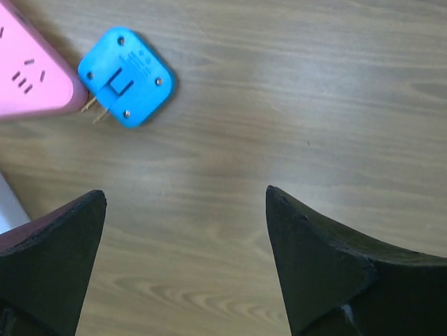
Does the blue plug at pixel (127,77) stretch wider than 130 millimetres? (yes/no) no
